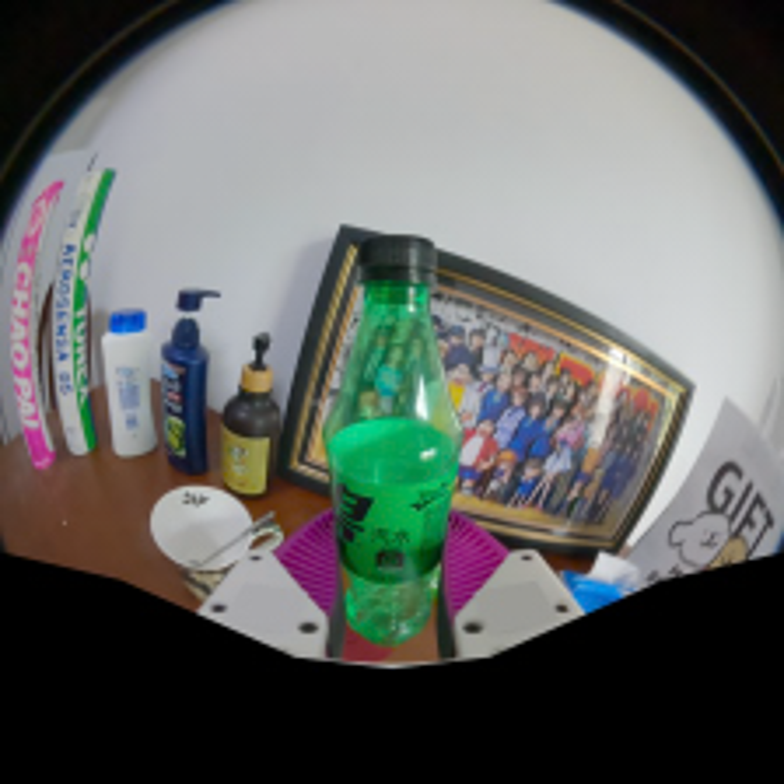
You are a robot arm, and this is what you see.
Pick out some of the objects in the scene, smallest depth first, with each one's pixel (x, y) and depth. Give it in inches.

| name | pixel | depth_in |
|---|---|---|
| blue tissue pack | [589, 593] | 9.3 |
| dark blue pump bottle | [183, 362] | 11.3 |
| brown pump bottle | [250, 425] | 12.3 |
| framed group photo | [572, 425] | 14.6 |

